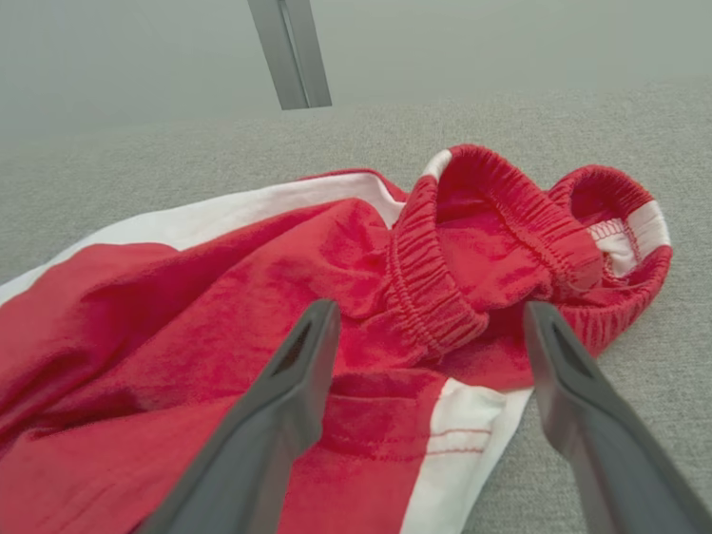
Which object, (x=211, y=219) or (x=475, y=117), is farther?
(x=475, y=117)

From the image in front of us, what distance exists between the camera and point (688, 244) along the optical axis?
19.0cm

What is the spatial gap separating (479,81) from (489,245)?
1.822 feet

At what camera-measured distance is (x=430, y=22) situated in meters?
0.598

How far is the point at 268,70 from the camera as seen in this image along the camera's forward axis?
0.665m

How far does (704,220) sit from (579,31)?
1.612 ft

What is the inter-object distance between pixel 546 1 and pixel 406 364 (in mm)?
605

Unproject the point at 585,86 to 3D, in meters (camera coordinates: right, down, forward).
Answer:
(0.172, -0.136, 0.334)

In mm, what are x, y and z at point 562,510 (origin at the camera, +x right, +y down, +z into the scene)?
(59, 70, 126)

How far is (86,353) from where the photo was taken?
0.152 m

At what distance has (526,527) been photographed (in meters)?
0.125

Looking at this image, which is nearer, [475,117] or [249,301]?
[249,301]

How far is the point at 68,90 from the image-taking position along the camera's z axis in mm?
717

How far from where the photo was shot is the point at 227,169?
302mm

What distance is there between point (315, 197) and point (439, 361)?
3.37 inches

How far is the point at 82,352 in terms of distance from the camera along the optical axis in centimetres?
15.1

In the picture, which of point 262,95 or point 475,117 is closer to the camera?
point 475,117

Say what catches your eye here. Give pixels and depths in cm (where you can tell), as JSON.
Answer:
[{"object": "elastic waistband", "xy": [452, 250]}, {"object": "metal post", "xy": [274, 22], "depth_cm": 62.4}]
